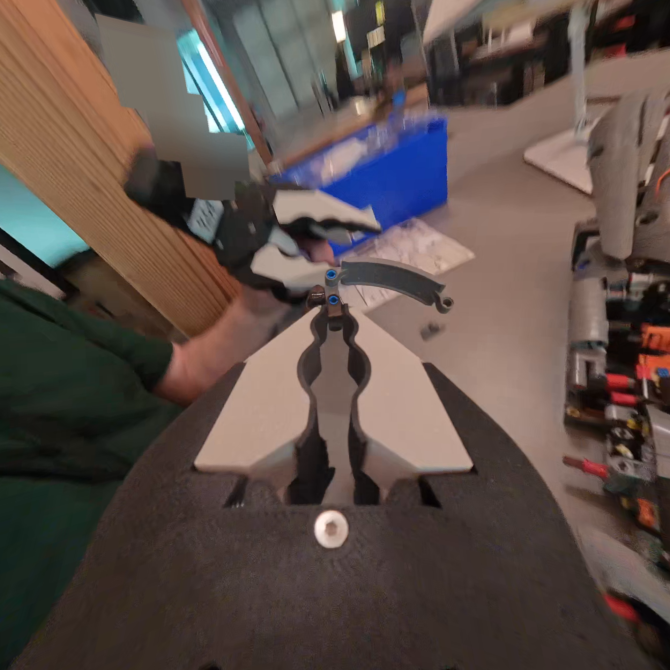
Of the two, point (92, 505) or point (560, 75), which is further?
point (560, 75)

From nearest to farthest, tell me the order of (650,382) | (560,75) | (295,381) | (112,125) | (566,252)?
(295,381), (650,382), (566,252), (112,125), (560,75)

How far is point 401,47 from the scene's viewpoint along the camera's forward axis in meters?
4.637

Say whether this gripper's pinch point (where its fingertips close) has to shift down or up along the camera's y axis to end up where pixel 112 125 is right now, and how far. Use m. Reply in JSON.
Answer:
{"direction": "up", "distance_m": 0.317}

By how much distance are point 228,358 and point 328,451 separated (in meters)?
0.240

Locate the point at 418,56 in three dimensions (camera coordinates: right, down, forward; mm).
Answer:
(1385, -4605, 4640)

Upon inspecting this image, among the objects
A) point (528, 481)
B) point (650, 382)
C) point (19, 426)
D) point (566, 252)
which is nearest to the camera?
point (528, 481)

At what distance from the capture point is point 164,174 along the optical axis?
197 mm

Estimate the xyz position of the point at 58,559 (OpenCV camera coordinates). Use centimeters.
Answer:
(-19.2, 15.6, 19.5)

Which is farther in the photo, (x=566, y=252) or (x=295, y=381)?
(x=566, y=252)

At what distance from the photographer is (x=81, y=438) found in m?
0.252

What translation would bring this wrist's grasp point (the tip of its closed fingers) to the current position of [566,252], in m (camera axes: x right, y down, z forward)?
(0.213, -0.061, 0.107)

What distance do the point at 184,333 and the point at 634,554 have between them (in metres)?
0.745

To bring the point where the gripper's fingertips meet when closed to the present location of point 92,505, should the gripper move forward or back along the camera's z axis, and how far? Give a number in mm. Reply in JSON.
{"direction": "forward", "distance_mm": 76}

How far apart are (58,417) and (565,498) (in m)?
0.369

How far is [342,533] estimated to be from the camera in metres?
0.052

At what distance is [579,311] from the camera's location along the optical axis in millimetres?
166

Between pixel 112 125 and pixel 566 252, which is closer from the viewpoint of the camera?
pixel 566 252

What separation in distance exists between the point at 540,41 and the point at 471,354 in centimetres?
271.0

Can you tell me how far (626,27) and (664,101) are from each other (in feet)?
8.737

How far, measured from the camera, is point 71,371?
0.871ft

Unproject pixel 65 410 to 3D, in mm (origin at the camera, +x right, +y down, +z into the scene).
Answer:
(-236, 66, 246)

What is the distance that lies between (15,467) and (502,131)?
78.4cm

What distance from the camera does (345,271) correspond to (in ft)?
0.505

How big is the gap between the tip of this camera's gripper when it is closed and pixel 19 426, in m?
0.270

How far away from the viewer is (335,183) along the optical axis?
0.361m

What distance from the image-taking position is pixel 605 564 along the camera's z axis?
104 millimetres
